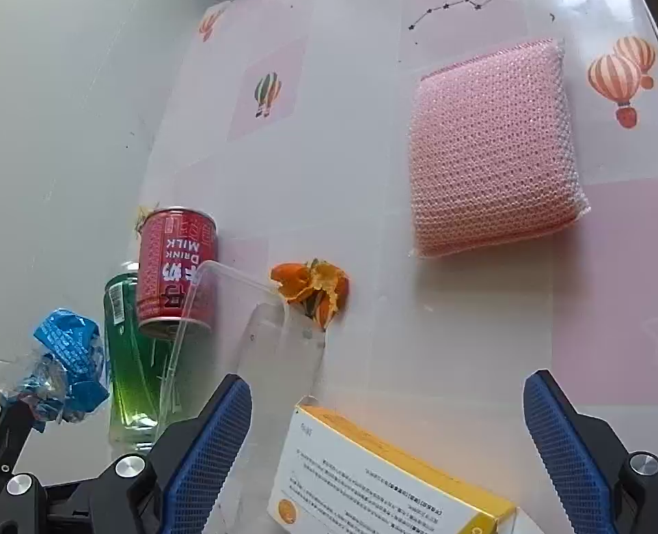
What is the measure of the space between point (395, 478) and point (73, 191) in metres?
0.54

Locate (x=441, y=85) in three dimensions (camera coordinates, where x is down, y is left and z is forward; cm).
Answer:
(-9.5, -5.6, 19.7)

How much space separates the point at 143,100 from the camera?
1.819 ft

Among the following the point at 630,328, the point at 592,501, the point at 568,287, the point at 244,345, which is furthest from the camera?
the point at 244,345

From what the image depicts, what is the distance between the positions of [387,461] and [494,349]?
67 millimetres

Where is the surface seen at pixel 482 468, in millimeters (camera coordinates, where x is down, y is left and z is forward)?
(89, -65, 159)

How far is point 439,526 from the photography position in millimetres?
135

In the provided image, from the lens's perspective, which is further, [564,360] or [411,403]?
[411,403]

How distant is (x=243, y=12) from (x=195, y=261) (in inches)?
14.79

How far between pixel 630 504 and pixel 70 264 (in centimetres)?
59.8

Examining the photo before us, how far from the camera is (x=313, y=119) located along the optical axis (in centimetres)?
29.8

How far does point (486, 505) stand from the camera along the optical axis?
0.13 m

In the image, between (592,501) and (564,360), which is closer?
(592,501)

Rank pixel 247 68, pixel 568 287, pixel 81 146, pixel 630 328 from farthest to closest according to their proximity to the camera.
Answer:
pixel 81 146
pixel 247 68
pixel 568 287
pixel 630 328

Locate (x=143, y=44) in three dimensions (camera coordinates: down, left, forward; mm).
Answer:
(-341, 302, 540)

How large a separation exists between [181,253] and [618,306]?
27.6 cm

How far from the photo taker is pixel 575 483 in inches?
2.61

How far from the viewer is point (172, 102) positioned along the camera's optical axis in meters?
0.54

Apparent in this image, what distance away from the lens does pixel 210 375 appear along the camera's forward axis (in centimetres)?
30.9

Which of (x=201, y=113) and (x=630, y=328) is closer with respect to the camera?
(x=630, y=328)

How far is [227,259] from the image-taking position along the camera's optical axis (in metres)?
0.33

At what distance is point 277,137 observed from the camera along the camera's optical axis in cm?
32.5

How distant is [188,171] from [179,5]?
1.258 ft
